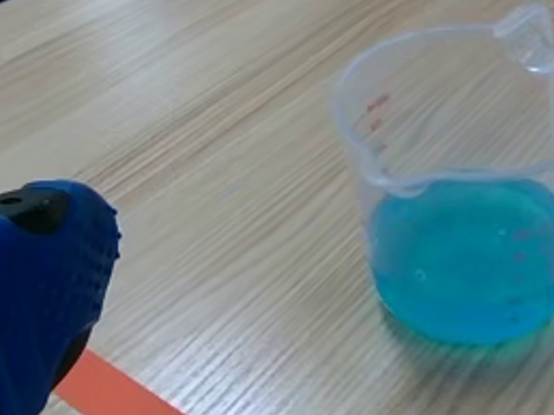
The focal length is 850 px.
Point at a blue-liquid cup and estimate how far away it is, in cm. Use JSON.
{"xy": [479, 127], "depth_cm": 32.6}
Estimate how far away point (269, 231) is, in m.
0.356
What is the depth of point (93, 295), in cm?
10.6
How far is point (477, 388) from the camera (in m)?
0.285
